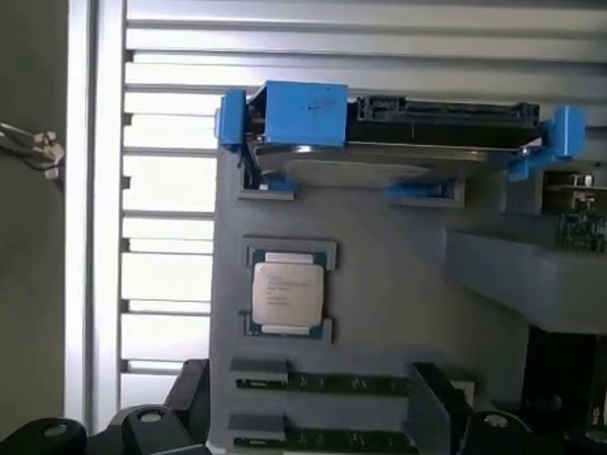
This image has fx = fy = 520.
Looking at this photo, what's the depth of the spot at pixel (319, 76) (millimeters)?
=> 325 mm.
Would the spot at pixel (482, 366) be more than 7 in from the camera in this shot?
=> Yes.
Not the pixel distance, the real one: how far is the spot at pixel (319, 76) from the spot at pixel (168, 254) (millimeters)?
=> 148 mm.
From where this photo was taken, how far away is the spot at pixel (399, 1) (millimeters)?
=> 325 mm.
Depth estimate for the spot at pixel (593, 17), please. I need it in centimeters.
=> 33.0 cm.
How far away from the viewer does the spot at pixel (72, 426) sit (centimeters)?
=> 9.1 cm.
